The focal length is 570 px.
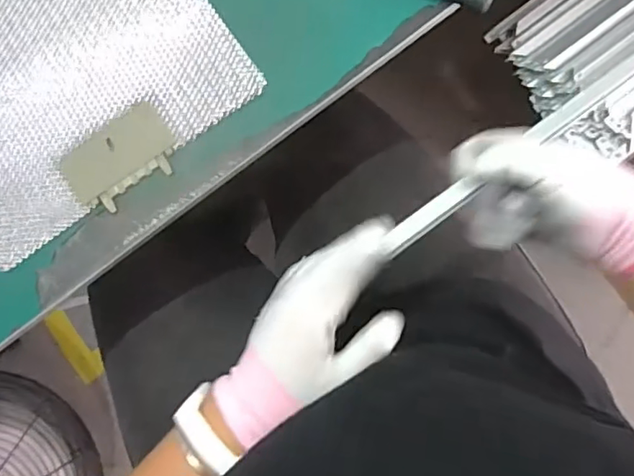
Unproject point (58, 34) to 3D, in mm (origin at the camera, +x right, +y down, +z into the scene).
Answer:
(-206, -162, 418)

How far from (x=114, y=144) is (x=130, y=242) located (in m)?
0.077

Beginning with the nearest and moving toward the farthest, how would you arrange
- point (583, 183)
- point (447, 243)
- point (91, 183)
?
point (583, 183)
point (91, 183)
point (447, 243)

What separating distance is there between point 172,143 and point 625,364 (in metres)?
0.619

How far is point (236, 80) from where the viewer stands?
417mm

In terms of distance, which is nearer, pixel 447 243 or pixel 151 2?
pixel 151 2

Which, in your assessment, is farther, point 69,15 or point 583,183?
point 69,15

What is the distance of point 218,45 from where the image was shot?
0.418 meters

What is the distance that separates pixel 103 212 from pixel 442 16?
29.6cm

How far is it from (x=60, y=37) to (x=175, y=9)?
9.7 centimetres

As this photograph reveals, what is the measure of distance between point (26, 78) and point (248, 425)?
310 mm

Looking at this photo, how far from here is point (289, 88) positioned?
1.373ft

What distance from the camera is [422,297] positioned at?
0.524m

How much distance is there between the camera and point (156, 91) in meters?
0.421

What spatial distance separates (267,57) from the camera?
0.417 metres

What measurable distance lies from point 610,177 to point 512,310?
18.1 centimetres

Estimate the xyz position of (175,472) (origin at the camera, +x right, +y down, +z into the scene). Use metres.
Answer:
(-0.096, 0.156, 0.394)

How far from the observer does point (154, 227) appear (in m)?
0.428

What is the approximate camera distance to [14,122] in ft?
1.361

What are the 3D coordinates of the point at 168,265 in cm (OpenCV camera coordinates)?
(-17.2, 3.1, 64.6)

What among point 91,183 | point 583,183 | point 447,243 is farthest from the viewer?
point 447,243

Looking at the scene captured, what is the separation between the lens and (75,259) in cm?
42.5
